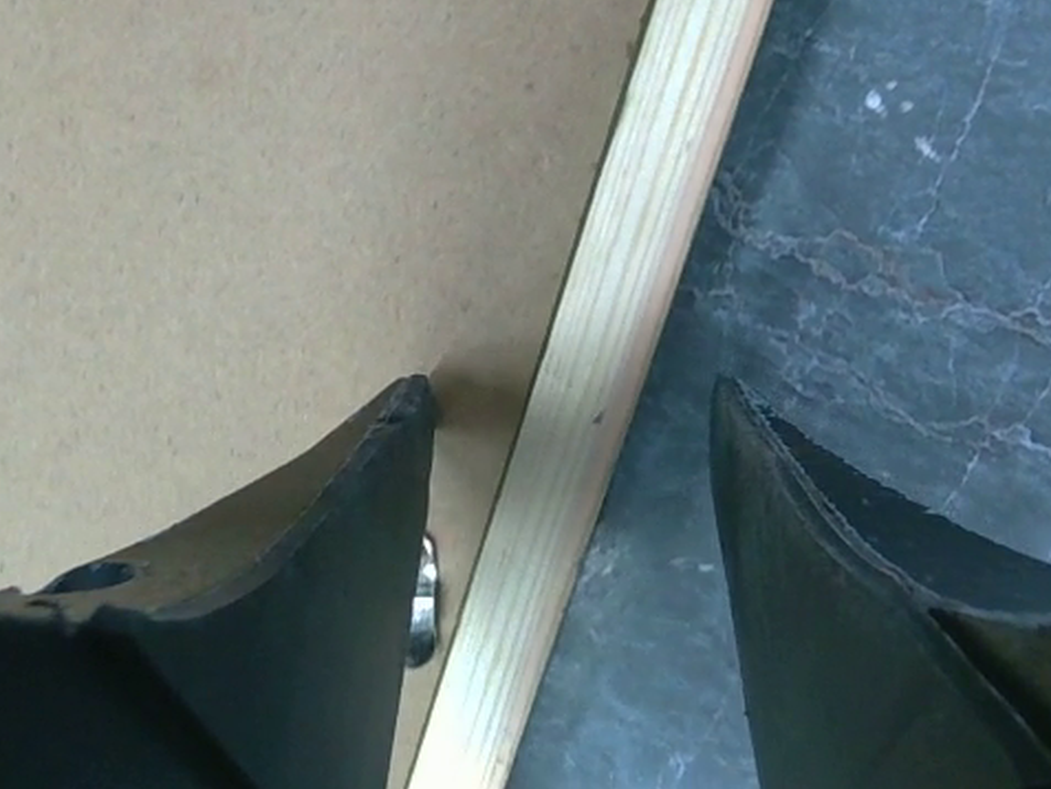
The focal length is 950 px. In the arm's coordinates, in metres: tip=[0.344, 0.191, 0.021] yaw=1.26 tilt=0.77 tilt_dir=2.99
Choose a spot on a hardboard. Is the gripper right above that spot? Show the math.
Hardboard: pixel (144, 38)
Where the gripper would land: (569, 395)
Error right in the image ≈ -0.070 m
Error up in the image ≈ 0.056 m
Image right, in the arm's axes = (cos(yaw), sin(yaw)) = (cos(1.26), sin(1.26)) = (0.306, 0.952)
Image up, in the arm's axes = (-sin(yaw), cos(yaw)) = (-0.952, 0.306)
Move = error right · image right + error up · image up = -0.070 · (0.306, 0.952) + 0.056 · (-0.952, 0.306) = (-0.075, -0.050) m
Goal = tip + move = (0.344, 0.191) + (-0.075, -0.050) = (0.269, 0.141) m
Length of the move = √((-0.075)² + (-0.050)²) = 0.090 m
Lined up (within 0.02 m)? 0.090 ≥ 0.02, so no
